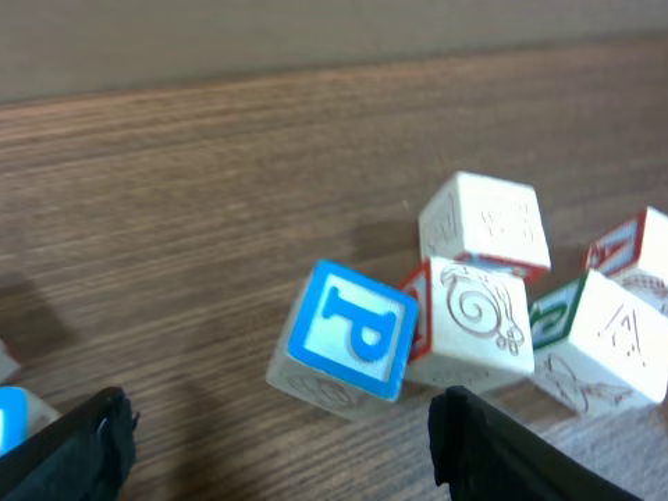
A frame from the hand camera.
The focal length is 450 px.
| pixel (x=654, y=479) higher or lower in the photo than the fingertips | lower |
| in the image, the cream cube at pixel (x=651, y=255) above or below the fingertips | above |
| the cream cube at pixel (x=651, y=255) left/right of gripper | right |
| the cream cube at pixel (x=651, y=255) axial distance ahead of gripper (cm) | 6.7 |
